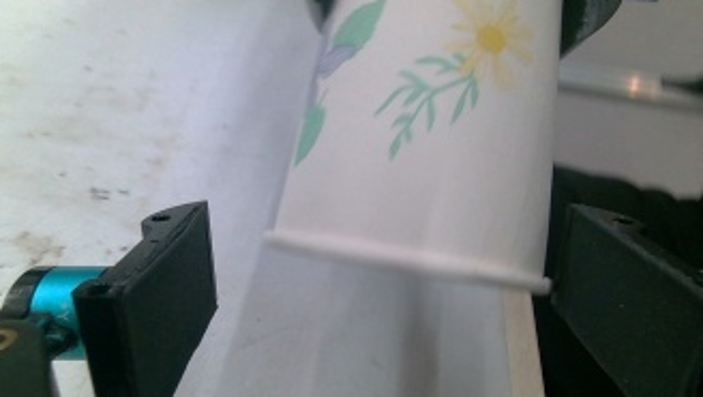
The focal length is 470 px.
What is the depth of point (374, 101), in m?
0.091
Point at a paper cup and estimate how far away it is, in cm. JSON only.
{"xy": [416, 189], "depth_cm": 8.6}
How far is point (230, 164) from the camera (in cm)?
20.3
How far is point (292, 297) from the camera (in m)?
0.170
